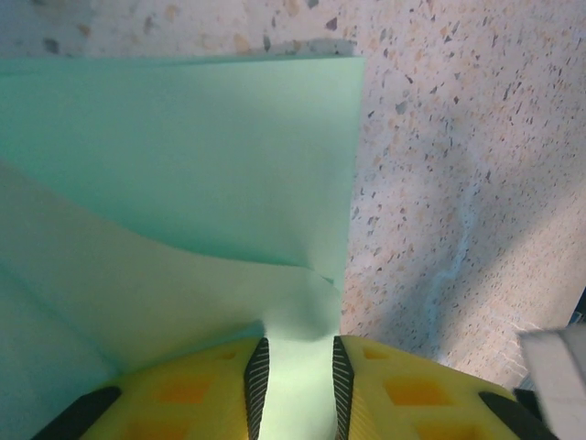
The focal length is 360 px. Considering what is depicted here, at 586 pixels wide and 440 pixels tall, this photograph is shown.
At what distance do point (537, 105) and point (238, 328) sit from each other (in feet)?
0.502

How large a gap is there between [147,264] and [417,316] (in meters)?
0.120

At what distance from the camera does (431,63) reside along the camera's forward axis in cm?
9.5

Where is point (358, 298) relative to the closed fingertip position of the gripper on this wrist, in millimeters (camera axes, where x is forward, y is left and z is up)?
(22, -20, 9)

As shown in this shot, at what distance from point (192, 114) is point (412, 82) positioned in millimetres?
61

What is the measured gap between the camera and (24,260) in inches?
2.09

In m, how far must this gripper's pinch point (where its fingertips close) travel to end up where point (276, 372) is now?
0.015

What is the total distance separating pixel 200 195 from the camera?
6.8cm

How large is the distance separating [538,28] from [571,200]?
171 mm

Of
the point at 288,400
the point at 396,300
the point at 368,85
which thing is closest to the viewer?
the point at 368,85

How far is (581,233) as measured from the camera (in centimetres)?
31.6

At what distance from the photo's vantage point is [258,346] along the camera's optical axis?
0.267 ft

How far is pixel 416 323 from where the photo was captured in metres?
0.152

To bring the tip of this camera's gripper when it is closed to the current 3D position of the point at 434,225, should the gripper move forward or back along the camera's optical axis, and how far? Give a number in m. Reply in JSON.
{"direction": "forward", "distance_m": 0.037}

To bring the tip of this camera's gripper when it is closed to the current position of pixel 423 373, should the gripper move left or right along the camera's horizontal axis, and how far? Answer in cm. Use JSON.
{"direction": "right", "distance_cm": 2.4}

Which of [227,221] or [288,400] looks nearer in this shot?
[227,221]

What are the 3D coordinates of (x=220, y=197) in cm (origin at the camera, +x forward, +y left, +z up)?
(7.0, 1.4, 0.4)

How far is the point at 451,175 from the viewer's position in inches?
4.90

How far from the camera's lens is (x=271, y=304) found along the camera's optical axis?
0.297ft

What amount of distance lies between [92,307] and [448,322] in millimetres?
165

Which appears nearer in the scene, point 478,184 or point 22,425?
point 22,425

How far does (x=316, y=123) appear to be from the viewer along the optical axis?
0.258 ft

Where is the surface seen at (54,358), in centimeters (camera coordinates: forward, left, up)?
(6.2, 4.2, -2.4)

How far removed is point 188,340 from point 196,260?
0.020m

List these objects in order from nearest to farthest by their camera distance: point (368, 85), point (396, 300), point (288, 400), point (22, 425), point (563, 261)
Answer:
point (22, 425) < point (368, 85) < point (288, 400) < point (396, 300) < point (563, 261)

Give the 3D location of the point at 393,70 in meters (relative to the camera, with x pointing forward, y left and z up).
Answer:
(0.087, -0.025, 0.037)

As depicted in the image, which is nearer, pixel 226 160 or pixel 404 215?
pixel 226 160
